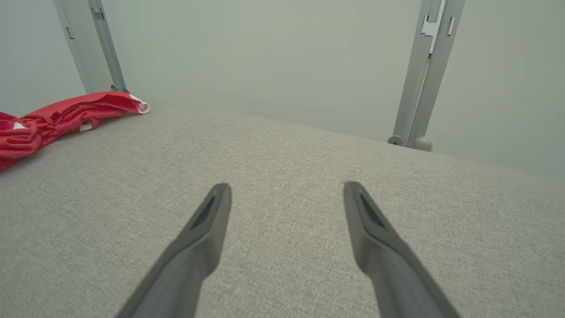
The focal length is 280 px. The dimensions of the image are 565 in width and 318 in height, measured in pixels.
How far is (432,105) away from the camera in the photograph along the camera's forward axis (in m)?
0.648

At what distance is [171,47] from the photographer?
0.881m

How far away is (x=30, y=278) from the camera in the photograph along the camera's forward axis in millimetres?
212

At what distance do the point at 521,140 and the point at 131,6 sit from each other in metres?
1.109

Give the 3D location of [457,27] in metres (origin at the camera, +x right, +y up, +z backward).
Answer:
(0.343, 0.259, -0.560)

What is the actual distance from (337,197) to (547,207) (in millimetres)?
215

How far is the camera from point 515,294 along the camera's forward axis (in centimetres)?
19.4

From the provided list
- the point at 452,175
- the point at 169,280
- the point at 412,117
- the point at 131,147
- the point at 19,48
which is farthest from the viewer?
the point at 19,48

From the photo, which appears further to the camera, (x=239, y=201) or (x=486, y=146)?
(x=486, y=146)

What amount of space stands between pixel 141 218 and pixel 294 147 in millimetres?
201

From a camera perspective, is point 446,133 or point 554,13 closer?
point 554,13

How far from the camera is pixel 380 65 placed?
2.128ft

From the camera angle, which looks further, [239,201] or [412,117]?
[412,117]

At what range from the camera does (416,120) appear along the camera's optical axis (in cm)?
67.8

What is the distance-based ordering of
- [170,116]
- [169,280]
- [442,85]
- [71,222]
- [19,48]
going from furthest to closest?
[19,48]
[442,85]
[170,116]
[71,222]
[169,280]

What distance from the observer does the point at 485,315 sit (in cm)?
18.1

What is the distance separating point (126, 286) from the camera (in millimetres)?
203

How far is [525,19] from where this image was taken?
1.662 ft

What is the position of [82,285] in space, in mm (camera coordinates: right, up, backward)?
(-154, -97, -205)

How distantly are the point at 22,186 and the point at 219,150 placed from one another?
0.765ft

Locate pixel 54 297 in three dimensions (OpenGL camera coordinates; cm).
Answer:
(-17.1, -10.4, -19.8)

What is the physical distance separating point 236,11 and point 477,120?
0.631 m

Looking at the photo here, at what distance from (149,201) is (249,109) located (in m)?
0.613
